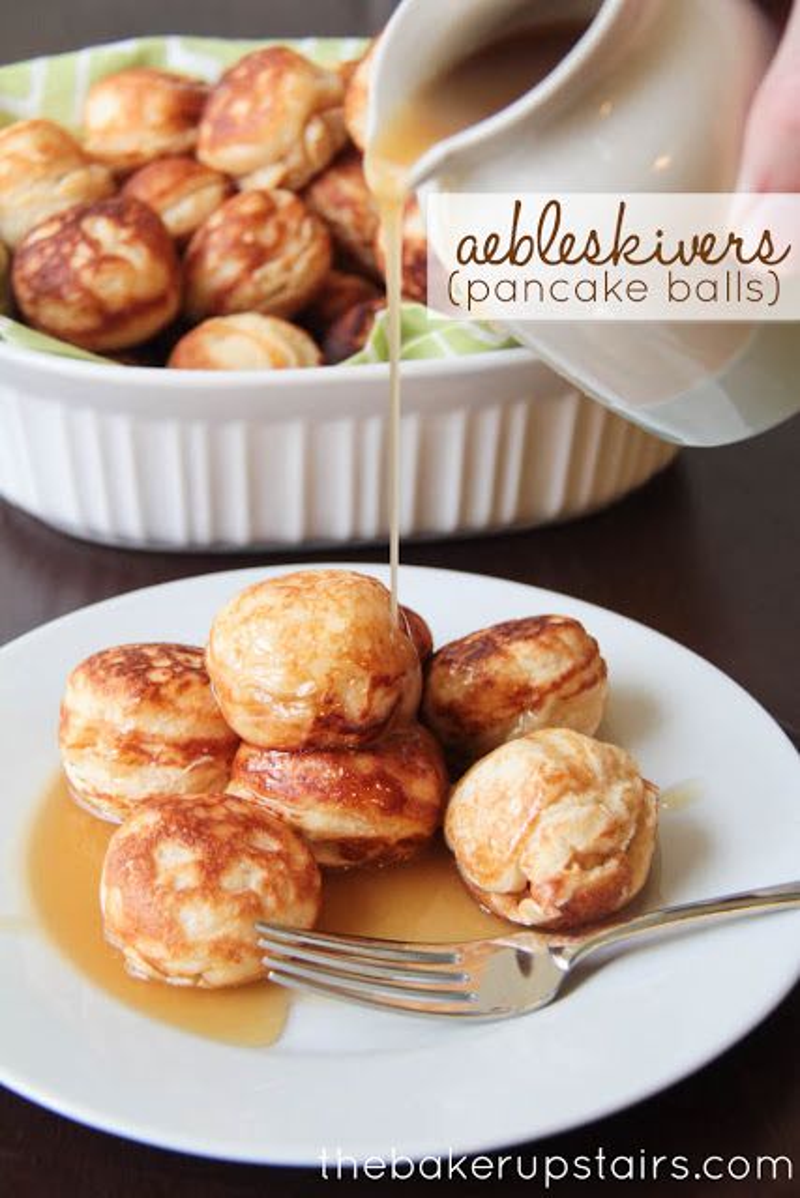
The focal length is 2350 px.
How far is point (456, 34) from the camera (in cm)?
47.6
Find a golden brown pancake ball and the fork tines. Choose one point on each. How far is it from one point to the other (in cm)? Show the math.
Golden brown pancake ball: pixel (203, 888), depth: about 49.8 cm
Fork tines: pixel (368, 970), depth: about 49.2 cm
Gap in the image plane: about 3.9 cm
Depth gap = 49.8 - 49.2 = 0.6 cm
Total distance = sqrt(gap in the image plane^2 + depth gap^2) = sqrt(3.9^2 + 0.6^2) = 3.9 cm
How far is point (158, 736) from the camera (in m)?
0.544
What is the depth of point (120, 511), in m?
0.696
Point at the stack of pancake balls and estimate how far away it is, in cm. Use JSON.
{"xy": [347, 772], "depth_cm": 52.9}
